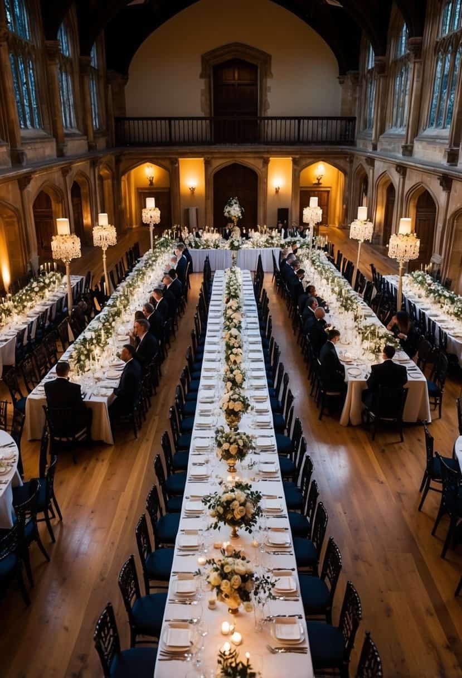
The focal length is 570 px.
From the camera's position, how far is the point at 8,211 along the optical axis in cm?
1383

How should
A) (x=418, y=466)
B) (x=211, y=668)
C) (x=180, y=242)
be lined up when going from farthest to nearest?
(x=180, y=242)
(x=418, y=466)
(x=211, y=668)

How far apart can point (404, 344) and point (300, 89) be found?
18692mm

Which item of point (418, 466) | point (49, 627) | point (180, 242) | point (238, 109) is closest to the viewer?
point (49, 627)

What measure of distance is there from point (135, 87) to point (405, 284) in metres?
17.1

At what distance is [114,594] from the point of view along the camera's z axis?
5609mm

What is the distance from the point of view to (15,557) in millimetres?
5344

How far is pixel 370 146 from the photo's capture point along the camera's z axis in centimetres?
2178

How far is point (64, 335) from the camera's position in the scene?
10.4 metres

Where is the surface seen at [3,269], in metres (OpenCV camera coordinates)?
(-5.47, -1.68, 13.70)

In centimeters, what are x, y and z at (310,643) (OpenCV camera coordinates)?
(61, 236, 441)

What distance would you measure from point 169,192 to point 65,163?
9.86 metres

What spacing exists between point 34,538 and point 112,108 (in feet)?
72.1

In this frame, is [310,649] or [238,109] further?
[238,109]

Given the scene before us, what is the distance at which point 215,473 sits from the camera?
231 inches

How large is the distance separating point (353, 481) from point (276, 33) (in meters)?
22.4

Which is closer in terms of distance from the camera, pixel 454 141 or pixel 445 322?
pixel 445 322

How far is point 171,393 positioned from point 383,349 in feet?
12.3

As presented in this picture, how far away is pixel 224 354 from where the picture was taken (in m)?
8.30

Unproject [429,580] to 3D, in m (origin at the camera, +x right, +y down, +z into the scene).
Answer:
(2.02, 2.46, 5.81)

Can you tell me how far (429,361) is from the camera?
9.45 meters

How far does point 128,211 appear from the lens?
26047 millimetres

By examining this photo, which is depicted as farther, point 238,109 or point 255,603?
point 238,109
